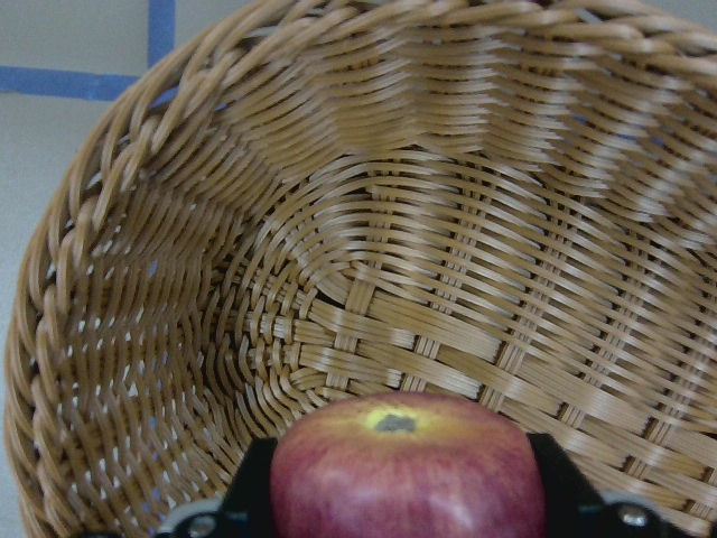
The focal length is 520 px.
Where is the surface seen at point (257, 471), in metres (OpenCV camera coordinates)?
(-0.027, 0.052, 0.134)

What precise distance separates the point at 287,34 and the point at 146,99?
0.040 meters

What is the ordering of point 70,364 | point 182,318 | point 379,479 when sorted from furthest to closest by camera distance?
point 182,318
point 70,364
point 379,479

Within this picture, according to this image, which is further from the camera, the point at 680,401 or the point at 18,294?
the point at 680,401

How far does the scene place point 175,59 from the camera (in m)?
0.132

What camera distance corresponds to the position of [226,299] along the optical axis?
0.648ft

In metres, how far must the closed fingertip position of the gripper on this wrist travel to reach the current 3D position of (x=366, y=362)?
0.047

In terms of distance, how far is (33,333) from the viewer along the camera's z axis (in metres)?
0.141

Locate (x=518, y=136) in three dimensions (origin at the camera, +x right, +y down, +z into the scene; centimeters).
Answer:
(5.2, -4.4, 17.4)

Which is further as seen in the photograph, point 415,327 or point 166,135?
point 415,327

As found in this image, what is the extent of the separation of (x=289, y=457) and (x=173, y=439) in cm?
7.7

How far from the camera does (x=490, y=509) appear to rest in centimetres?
11.8

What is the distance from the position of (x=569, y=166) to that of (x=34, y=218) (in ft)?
0.667

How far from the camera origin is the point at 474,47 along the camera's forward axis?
0.142 metres

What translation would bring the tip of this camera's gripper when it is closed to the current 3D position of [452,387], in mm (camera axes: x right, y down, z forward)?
(23, -12, 40)

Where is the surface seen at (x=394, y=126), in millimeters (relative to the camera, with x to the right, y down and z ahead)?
(11, -48, 176)

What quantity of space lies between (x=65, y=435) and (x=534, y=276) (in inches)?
6.44

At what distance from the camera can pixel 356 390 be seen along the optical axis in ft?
0.661

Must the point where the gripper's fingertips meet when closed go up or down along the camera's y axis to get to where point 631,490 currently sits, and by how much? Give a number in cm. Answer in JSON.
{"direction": "down", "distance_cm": 2.9}

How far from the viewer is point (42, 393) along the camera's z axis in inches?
5.61

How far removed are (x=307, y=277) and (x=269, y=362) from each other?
0.120ft

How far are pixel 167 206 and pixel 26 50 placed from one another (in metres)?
0.102

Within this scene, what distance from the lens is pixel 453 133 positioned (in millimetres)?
179

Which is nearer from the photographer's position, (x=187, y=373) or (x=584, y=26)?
(x=584, y=26)

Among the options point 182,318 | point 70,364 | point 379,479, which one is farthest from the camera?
point 182,318

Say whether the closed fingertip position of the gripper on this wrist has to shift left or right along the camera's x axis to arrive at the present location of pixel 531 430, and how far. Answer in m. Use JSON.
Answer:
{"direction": "right", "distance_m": 0.054}

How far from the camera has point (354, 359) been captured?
0.201m
